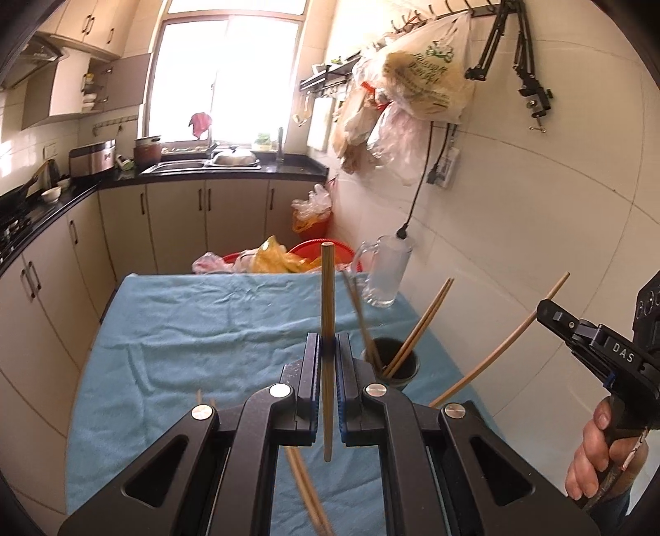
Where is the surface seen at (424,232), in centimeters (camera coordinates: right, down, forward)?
(28.2, -12.4, 70.4)

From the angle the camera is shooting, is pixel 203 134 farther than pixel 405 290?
Yes

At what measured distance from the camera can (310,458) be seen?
0.888 feet

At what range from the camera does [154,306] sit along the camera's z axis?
0.43 m

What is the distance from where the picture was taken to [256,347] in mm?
418

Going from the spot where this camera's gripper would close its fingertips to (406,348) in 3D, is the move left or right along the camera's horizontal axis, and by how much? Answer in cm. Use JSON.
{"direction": "right", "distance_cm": 11.1}

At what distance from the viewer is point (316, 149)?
1.51 meters

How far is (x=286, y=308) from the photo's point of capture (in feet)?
1.70

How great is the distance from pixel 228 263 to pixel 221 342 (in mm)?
562

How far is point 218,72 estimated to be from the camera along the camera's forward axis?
1290 mm

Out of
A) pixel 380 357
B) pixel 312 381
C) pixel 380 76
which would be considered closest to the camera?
pixel 312 381

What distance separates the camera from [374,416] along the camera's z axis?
0.231 feet

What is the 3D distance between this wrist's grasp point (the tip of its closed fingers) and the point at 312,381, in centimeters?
4.6

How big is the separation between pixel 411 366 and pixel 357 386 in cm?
28.5

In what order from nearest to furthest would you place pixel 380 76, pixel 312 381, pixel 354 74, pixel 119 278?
1. pixel 312 381
2. pixel 380 76
3. pixel 354 74
4. pixel 119 278

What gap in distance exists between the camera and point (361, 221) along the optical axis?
106.4 centimetres

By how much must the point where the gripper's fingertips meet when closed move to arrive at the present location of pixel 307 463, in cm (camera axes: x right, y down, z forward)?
(-2.6, 21.0, 13.3)

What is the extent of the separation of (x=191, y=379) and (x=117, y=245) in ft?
4.75

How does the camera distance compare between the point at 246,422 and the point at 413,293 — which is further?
the point at 413,293

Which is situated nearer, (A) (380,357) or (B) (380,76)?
(A) (380,357)

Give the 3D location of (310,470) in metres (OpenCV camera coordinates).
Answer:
(-0.022, 0.251, 0.255)

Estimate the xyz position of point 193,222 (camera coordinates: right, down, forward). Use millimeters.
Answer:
(-786, -306, 1309)

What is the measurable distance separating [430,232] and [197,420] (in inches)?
28.37

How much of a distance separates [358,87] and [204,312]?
2.856ft

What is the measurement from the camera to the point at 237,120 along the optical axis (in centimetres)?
156.2

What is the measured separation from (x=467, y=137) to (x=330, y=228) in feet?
3.19

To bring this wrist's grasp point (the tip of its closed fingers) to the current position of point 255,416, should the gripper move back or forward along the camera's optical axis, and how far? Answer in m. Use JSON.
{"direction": "back", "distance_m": 0.065}
